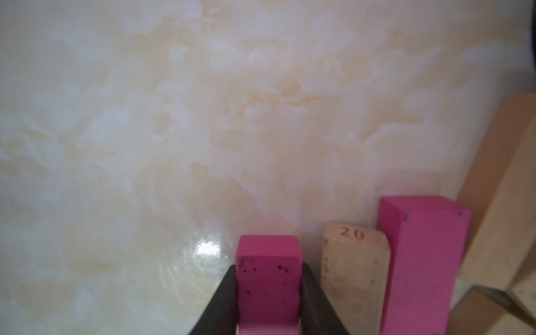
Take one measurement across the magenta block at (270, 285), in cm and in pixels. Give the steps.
Actual span: about 2.7 cm
Edges: (237, 285), (300, 285)
Span in pixels = 300 - 237 = 63 px
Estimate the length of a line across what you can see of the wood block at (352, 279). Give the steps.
Actual span: about 2.9 cm
Edges: (321, 275), (385, 284)
Span in pixels = sqrt((385 - 321)^2 + (284 - 275)^2) = 65 px
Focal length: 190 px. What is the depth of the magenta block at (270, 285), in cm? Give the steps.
Distance from the camera = focal length * actual span / span in pixels = 190 * 2.7 / 63 = 8.1 cm
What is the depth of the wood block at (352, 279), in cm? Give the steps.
Distance from the camera = focal length * actual span / span in pixels = 190 * 2.9 / 65 = 8.5 cm
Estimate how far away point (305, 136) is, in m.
0.085
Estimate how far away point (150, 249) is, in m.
0.098
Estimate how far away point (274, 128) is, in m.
0.085
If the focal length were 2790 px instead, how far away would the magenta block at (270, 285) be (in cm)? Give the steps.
Distance from the camera = focal length * actual span / span in pixels = 2790 * 2.7 / 63 = 119.6 cm
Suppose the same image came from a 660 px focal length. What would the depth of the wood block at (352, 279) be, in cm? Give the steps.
Distance from the camera = focal length * actual span / span in pixels = 660 * 2.9 / 65 = 29.4 cm
